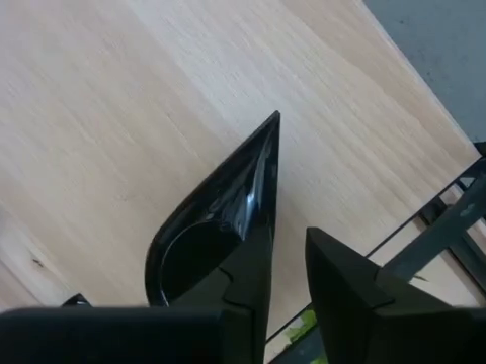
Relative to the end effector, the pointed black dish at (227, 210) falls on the left.
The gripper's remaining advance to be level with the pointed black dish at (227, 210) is 2.7 cm.
